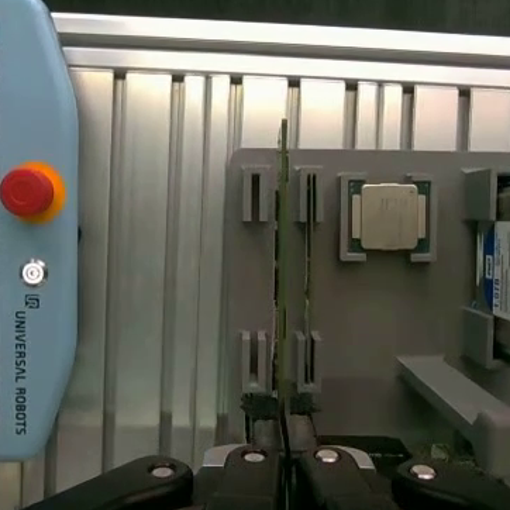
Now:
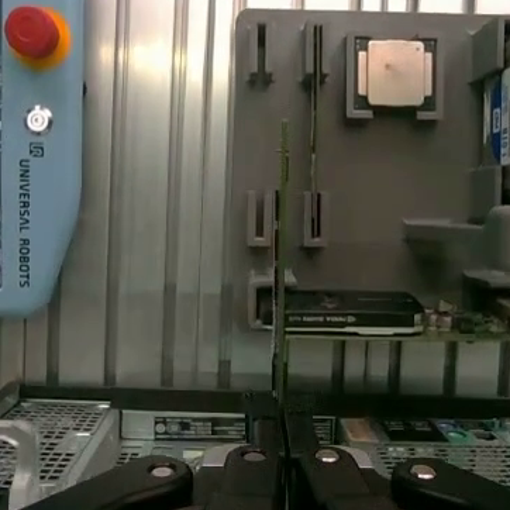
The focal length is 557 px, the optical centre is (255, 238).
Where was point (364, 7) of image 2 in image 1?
[358, 140]
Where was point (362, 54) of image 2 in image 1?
[356, 197]
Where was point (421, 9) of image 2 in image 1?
[416, 142]
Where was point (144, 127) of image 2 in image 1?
[139, 264]
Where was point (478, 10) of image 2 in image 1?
[472, 144]
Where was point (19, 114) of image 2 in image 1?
[14, 267]
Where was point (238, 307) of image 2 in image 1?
[234, 440]
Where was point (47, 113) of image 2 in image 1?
[42, 265]
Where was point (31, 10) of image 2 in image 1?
[27, 173]
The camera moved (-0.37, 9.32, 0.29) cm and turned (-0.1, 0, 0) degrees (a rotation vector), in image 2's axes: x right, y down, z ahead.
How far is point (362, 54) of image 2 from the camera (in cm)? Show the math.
In image 1: (356, 197)
Lens distortion: small
Without the rotation = (356, 197) rotated by (0.1, 0, 0) degrees = (356, 196)
Parallax in y = 196 - 54 = 142 px
Pixels from centre = 196 - 238 = -42 px
Depth = (focal length · move down - pixels from centre · move ahead) / parallax = (557 · 9.32 - (-42) · 0.29) / 142 = (5191.24 - (-12.18)) / 142 = 5203.42 / 142 = 36.6 cm
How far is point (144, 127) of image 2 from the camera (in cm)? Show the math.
In image 1: (139, 264)
Lens distortion: small
Without the rotation = (139, 264) rotated by (0.1, 0, 0) degrees = (139, 263)
Parallax in y = 263 - 127 = 136 px
Pixels from centre = 263 - 238 = 25 px
Depth = (focal length · move down - pixels from centre · move ahead) / parallax = (557 · 9.32 - 25 · 0.29) / 136 = (5191.24 - 7.25) / 136 = 5183.99 / 136 = 38.1 cm
